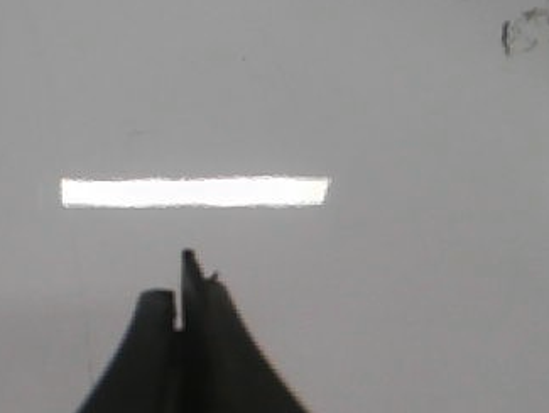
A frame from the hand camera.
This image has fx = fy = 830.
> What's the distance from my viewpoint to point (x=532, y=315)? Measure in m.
0.357 m
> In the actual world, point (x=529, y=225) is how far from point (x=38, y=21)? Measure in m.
0.218 m
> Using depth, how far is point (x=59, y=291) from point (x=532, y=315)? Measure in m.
0.190 m
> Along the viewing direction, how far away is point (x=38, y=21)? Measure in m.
0.330 m
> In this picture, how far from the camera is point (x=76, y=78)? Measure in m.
0.332 m
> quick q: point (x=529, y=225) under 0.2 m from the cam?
no
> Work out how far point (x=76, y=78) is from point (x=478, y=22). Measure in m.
0.171 m
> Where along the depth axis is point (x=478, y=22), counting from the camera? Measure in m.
0.360 m
